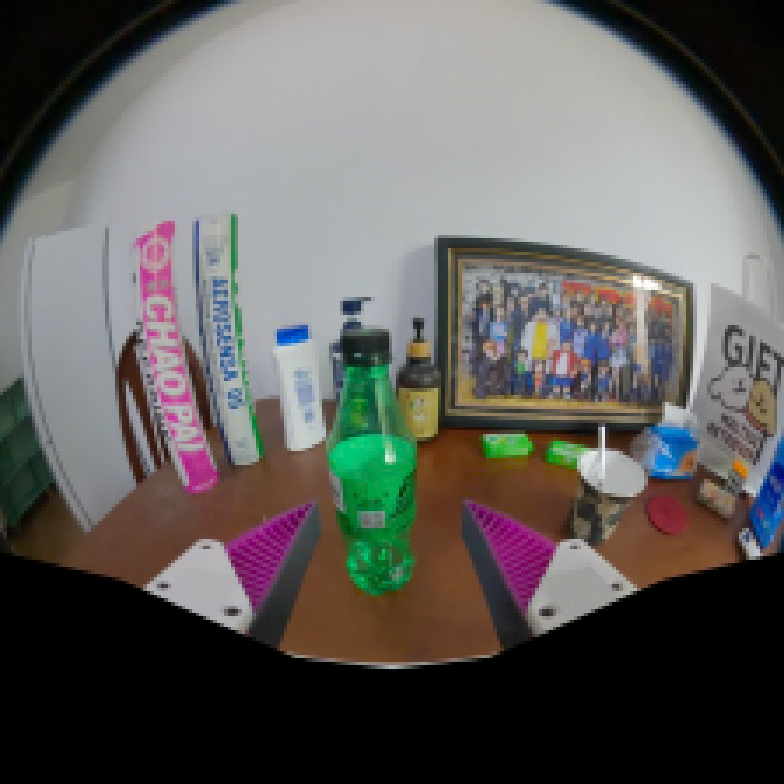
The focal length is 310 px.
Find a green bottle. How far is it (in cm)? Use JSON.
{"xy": [372, 453], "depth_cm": 19.3}
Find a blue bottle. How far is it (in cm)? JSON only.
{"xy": [348, 309], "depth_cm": 46.0}
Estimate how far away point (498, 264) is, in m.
0.501
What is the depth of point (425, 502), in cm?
38.9
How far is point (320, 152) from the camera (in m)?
0.503
